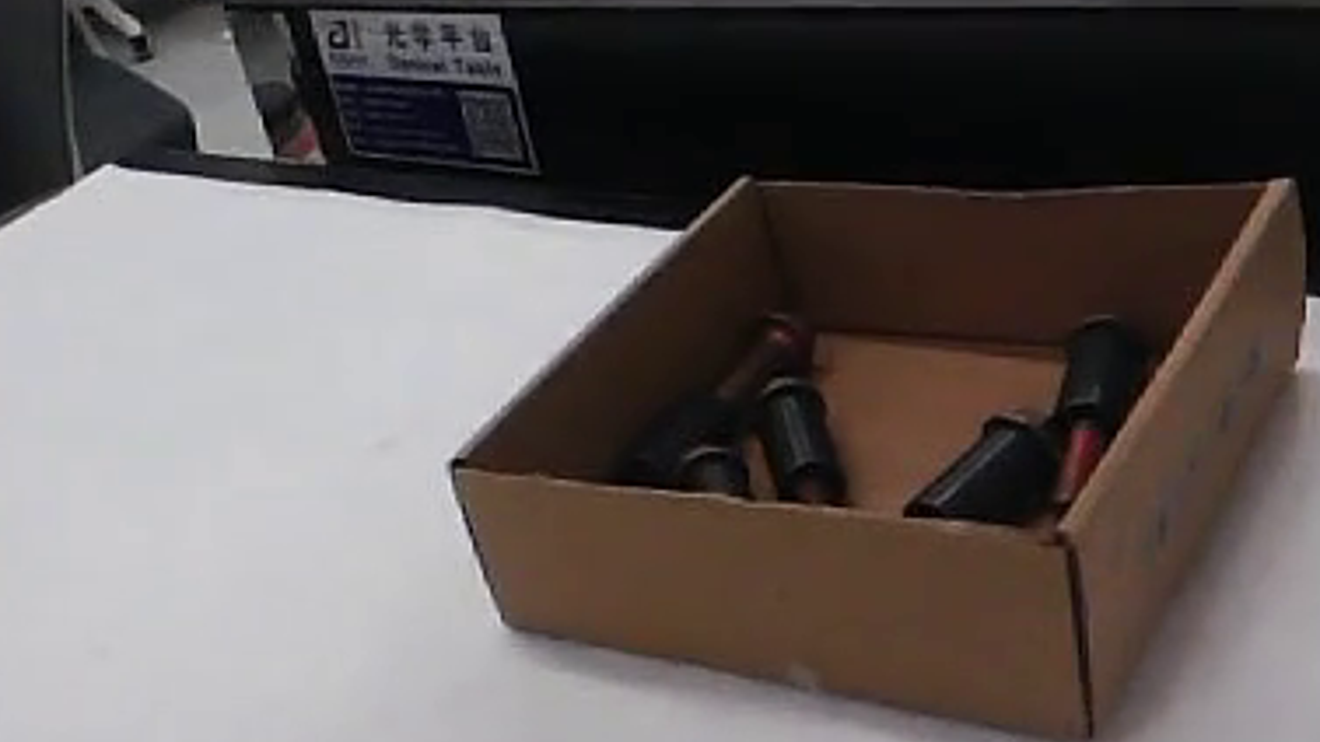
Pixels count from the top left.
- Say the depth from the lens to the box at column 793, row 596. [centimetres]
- Roughly 36.3 centimetres from the viewpoint.
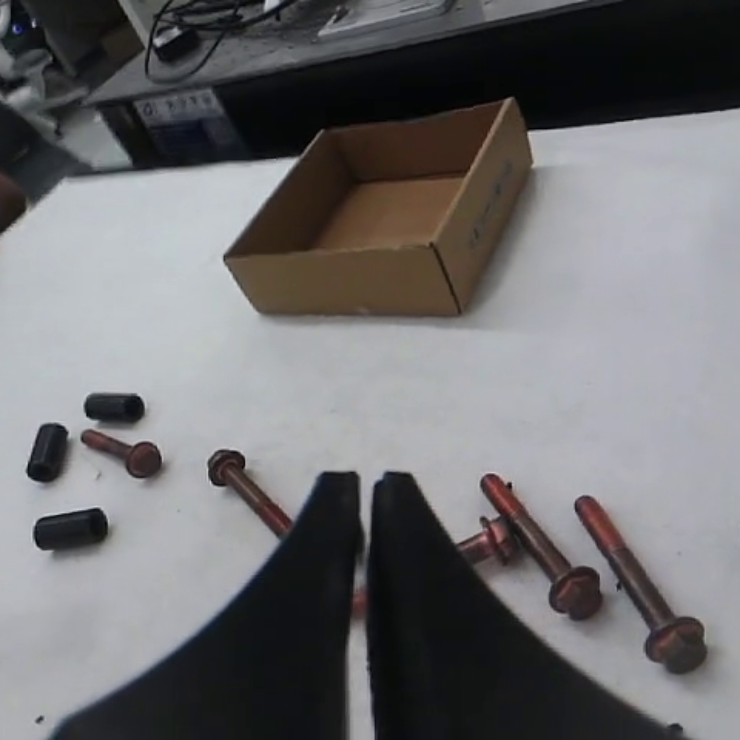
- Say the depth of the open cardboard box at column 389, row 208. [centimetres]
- Roughly 53.2 centimetres from the viewpoint.
